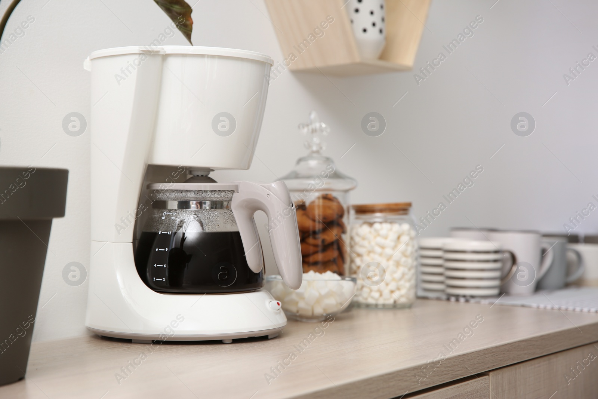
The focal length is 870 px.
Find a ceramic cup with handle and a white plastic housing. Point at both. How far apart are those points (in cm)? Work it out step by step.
Ceramic cup with handle: pixel (524, 259), depth ≈ 133.2 cm
White plastic housing: pixel (175, 137), depth ≈ 91.7 cm
Gap across the image ≈ 50.4 cm
Depth gap = 133.2 - 91.7 = 41.5 cm
Straight-line distance = √(gap across the image² + depth gap²) = √(50.4² + 41.5²) = 65.3 cm
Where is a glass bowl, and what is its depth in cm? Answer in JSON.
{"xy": [313, 295], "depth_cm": 101.9}
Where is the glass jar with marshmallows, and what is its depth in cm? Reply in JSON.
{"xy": [384, 255], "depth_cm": 114.0}
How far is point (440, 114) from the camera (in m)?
1.504
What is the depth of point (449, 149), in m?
1.525
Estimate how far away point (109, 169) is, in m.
0.917
